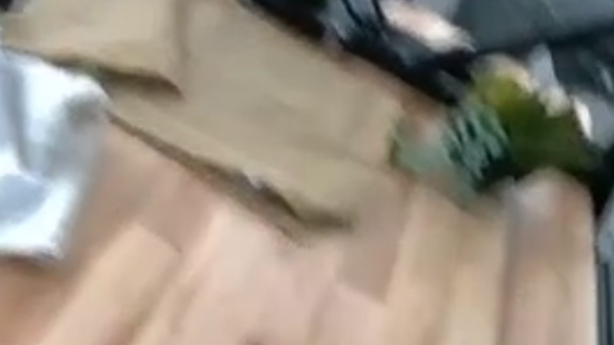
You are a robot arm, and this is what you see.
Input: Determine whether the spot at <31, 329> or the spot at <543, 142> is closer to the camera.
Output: spot at <31, 329>
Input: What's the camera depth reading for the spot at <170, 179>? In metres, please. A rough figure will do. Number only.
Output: 0.54
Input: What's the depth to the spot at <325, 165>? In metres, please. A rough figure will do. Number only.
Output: 0.62
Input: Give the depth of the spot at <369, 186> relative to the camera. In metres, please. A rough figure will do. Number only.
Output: 0.62
